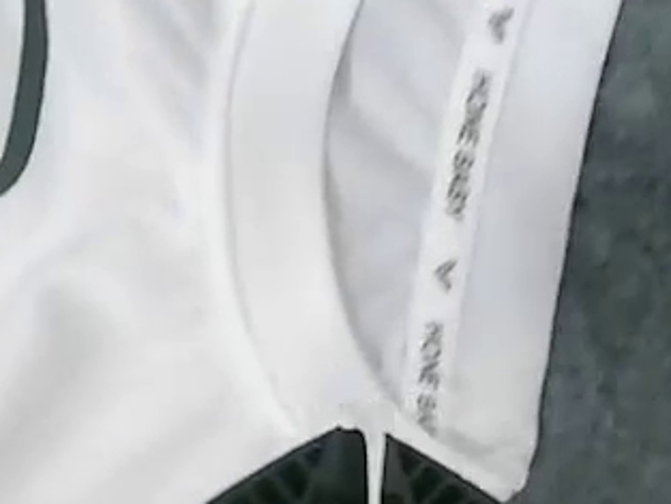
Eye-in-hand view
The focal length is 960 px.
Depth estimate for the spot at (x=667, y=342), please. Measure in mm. About 196 mm from the camera.
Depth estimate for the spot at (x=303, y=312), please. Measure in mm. About 185 mm from the camera.
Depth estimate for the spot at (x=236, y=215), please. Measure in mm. About 182 mm from the camera.
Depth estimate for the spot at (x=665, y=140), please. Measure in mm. About 189 mm from the camera.
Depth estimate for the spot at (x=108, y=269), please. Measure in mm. About 183 mm from the camera.
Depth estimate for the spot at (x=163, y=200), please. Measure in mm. About 182 mm from the camera.
